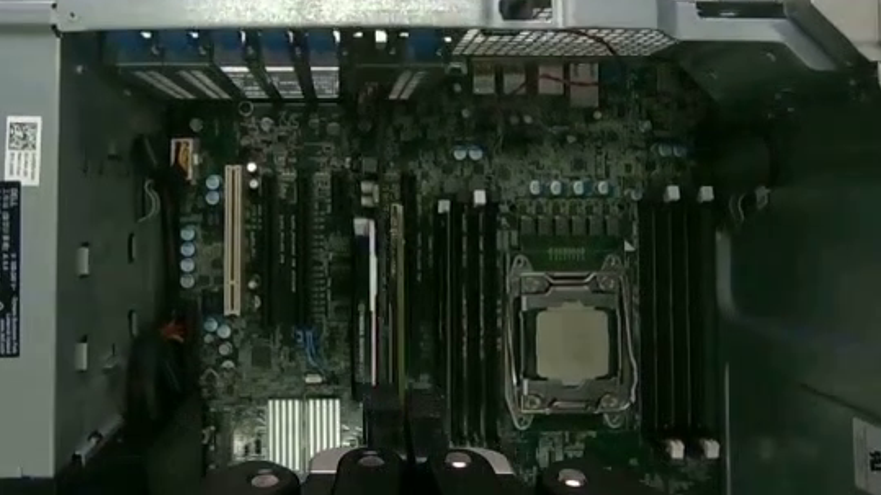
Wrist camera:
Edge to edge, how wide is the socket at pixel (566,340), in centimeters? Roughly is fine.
That'd be about 8 cm.

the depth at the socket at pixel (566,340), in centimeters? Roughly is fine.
Somewhere near 38 cm.

